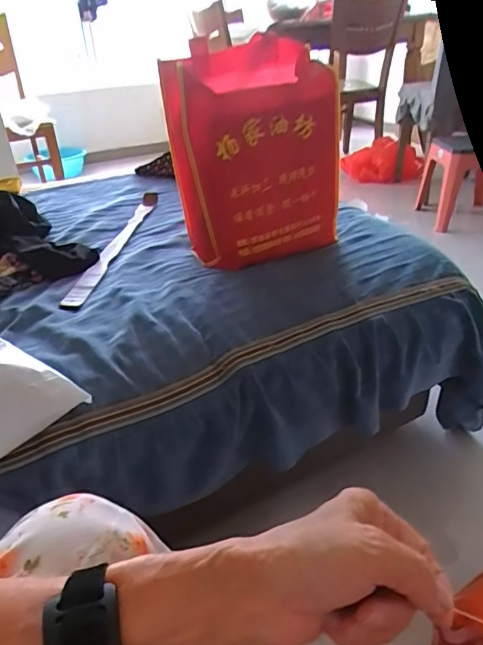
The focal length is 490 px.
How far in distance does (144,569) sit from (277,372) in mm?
402

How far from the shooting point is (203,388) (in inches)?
24.47

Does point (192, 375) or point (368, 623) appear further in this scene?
point (192, 375)

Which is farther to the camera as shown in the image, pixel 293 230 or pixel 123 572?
pixel 293 230

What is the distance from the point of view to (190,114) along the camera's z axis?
2.373 ft

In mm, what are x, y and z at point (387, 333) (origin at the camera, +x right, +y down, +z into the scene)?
(211, 15, 713)

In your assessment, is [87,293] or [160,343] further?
[87,293]

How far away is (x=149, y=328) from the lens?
2.190 feet

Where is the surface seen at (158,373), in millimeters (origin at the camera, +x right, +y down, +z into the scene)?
(-105, 64, 621)

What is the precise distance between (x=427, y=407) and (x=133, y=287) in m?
0.652

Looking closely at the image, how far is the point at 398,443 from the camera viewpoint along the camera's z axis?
1.023 meters

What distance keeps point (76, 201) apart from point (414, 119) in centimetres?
201.7

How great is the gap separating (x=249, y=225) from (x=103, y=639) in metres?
0.655

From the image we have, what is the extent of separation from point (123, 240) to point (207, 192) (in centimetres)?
25.1

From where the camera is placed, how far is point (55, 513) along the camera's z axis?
0.336 metres

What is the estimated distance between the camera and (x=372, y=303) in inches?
28.82

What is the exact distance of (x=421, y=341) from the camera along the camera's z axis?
2.442ft

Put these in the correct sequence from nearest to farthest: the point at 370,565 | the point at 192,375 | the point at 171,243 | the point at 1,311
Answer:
the point at 370,565 < the point at 192,375 < the point at 1,311 < the point at 171,243

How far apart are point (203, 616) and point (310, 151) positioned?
0.720m

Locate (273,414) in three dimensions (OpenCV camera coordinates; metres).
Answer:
(0.041, 0.120, 0.645)

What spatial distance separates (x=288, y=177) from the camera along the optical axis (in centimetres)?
80.6

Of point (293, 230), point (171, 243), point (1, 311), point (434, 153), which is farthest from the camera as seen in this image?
point (434, 153)

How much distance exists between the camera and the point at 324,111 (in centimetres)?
78.8
